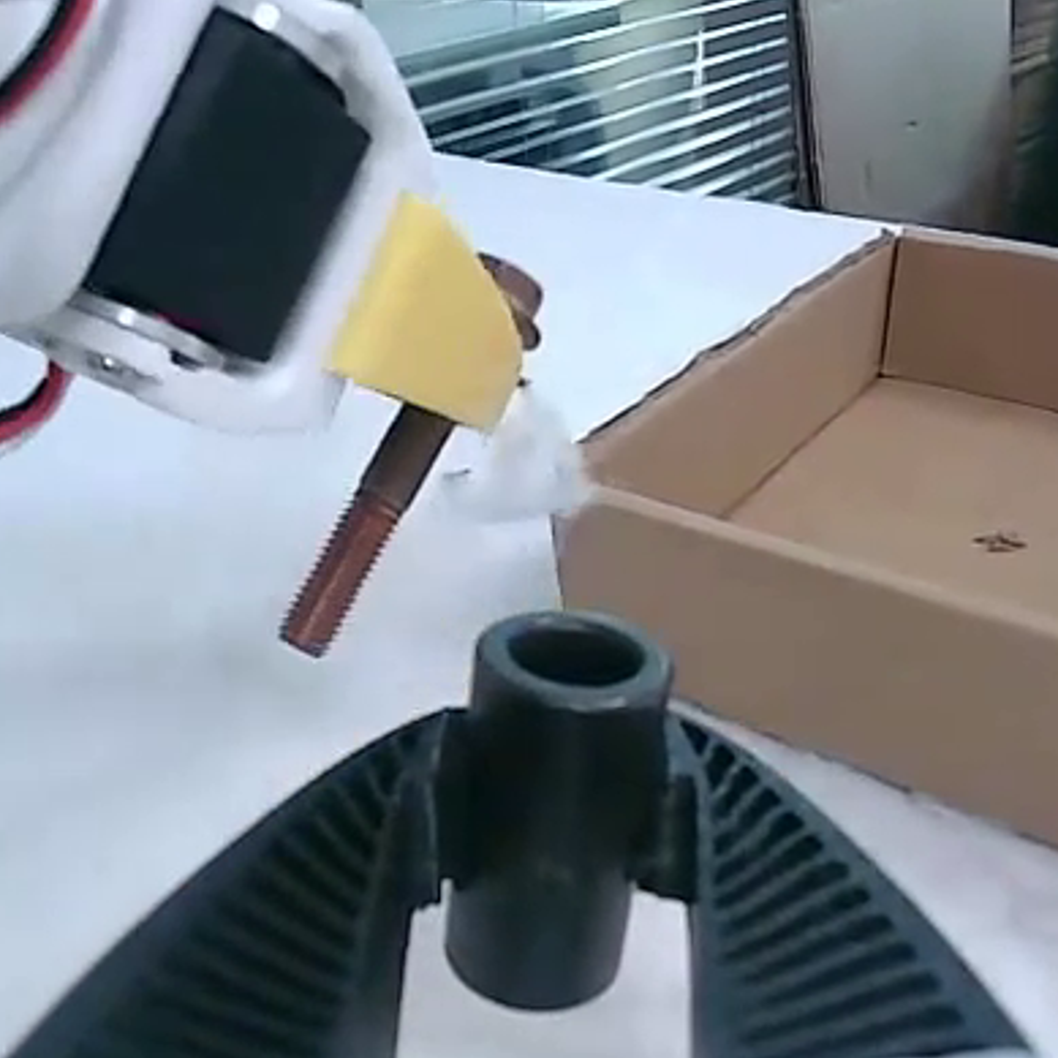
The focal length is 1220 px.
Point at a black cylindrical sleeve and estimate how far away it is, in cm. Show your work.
Pixel: (550, 863)
Edges: (549, 1011), (560, 614)
Apparent size = √((560 - 549)² + (1011 - 614)²) = 397 px
Actual size ≈ 4.0 cm
Depth = focal length · actual size / apparent size = 1220 · 4.0 / 397 = 12.3 cm
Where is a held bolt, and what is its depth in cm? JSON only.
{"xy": [384, 512], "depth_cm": 19.0}
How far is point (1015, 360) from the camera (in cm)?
31.4
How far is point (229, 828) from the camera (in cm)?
21.0
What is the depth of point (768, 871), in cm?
10.1
